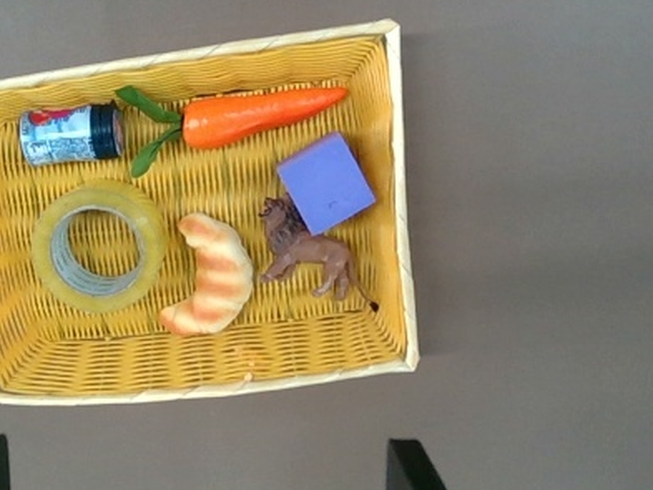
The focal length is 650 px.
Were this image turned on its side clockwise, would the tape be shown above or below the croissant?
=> above
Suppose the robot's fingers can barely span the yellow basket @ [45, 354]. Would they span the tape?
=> yes
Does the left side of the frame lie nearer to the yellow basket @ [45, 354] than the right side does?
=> yes
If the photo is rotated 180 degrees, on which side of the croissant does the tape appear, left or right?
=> right
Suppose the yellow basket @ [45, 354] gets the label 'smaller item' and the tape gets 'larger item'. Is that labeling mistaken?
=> yes
